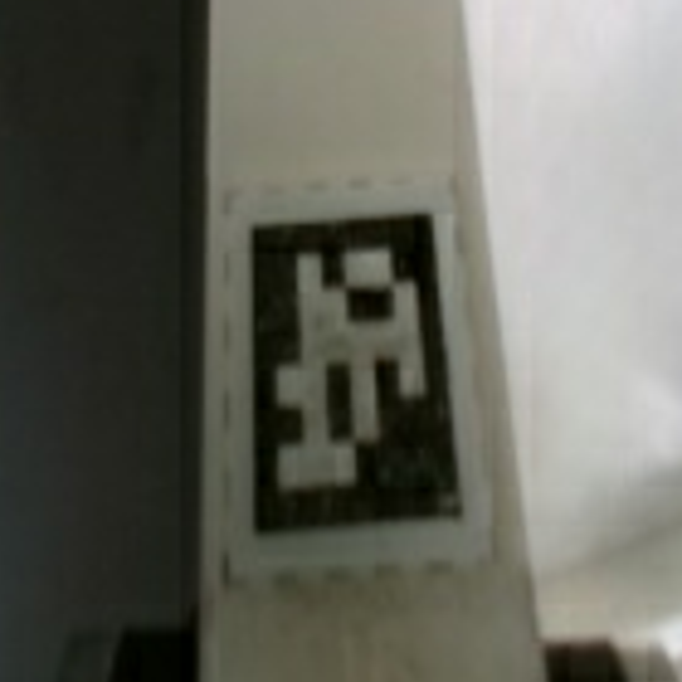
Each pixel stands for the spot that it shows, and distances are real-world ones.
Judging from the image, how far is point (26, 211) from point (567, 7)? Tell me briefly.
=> 5.7 inches or so.
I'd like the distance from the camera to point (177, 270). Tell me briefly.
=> The depth is 8.0 inches.
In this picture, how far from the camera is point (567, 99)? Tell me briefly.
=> It's about 8.3 inches away.
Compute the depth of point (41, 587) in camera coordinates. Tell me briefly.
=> Somewhere near 8.3 inches.
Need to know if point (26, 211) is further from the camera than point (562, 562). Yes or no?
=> No.
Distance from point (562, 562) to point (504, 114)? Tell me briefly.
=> Close to 3.1 inches.
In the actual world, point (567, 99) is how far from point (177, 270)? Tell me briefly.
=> 4.3 inches
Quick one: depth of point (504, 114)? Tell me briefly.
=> Roughly 8.2 inches from the viewpoint.
